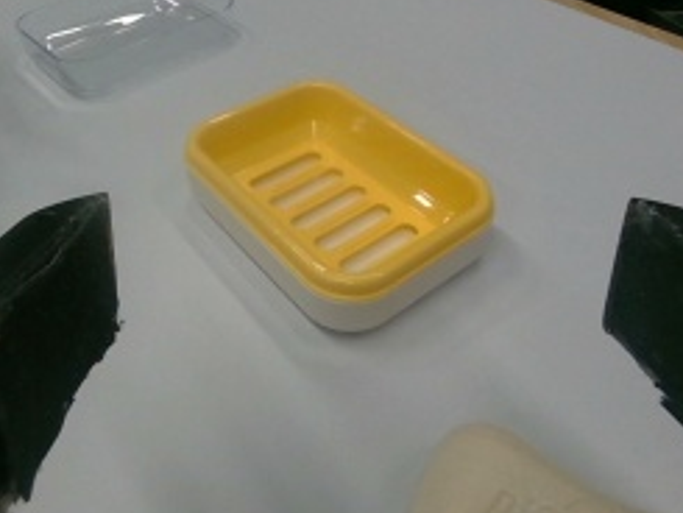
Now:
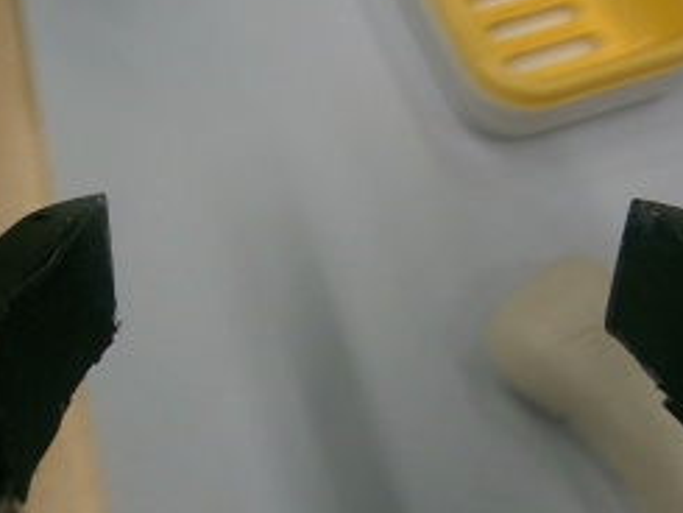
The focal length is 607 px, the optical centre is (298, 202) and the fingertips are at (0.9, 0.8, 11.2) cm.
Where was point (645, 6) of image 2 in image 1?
[438, 191]
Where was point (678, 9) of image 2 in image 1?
[465, 185]
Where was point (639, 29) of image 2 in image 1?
[441, 209]
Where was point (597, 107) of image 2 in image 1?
[431, 280]
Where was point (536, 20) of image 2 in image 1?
[357, 225]
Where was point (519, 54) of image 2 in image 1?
[352, 255]
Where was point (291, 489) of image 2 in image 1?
out of view
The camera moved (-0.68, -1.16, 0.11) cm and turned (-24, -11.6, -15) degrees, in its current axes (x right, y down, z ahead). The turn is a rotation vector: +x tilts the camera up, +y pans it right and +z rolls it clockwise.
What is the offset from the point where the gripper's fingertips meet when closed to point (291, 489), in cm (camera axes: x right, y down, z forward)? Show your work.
Match in image 1: out of view, so can't triangulate
Depth by eye: about 18.9 cm
Right of the camera = (x - centre x) * depth / focal length = (291 - 298) * 18.9 / 607 = -0.2 cm
Down from the camera = (y - centre y) * depth / focal length = (489 - 202) * 18.9 / 607 = 8.9 cm
Offset = (right, down, depth) - fingertips = (-0.2, 8.9, 18.9) - (0.9, 0.8, 11.2) = (-1.1, 8.1, 7.7) cm
If I closed now, would that point be between the fingertips? no
